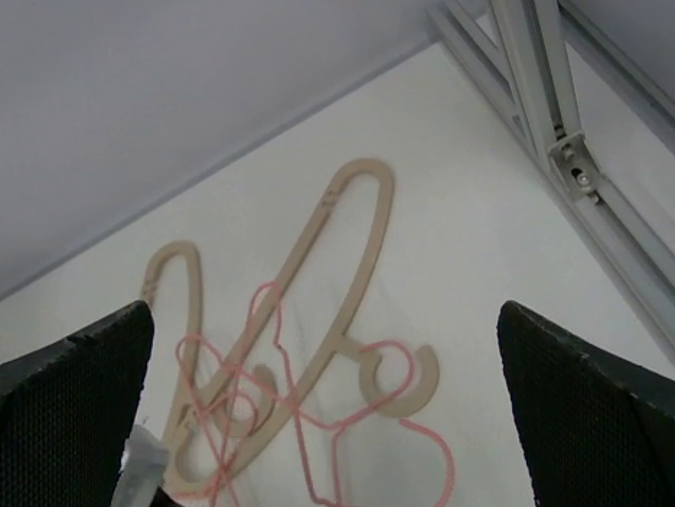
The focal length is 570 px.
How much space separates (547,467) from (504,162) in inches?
20.80

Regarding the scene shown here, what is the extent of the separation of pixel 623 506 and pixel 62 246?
946mm

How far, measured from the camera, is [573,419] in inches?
4.07

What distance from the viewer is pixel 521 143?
1.992ft

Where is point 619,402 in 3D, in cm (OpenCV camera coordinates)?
(4.3, 2.3, 8.7)

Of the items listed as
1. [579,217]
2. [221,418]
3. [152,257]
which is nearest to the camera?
[579,217]

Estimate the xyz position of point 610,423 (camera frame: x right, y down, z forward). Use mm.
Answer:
(43, 27, 90)

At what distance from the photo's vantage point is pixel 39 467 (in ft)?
0.30

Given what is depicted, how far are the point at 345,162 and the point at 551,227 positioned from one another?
0.892ft

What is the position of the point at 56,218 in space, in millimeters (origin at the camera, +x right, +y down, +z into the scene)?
(-427, -53, 853)

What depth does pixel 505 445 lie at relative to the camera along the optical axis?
474 mm

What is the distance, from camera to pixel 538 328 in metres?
0.12

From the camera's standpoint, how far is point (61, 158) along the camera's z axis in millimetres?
770

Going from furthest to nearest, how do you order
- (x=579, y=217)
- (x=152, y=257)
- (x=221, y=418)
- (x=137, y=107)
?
(x=152, y=257)
(x=137, y=107)
(x=221, y=418)
(x=579, y=217)

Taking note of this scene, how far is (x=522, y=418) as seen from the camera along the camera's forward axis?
130 millimetres

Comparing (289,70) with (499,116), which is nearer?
(499,116)

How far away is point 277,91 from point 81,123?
26.4 centimetres

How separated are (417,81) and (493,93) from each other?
136 mm

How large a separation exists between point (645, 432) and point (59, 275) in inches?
36.28

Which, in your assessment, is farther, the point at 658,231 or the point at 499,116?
the point at 499,116

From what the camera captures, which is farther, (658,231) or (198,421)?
(198,421)

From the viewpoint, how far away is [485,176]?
0.61m

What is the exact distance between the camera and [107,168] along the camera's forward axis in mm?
805
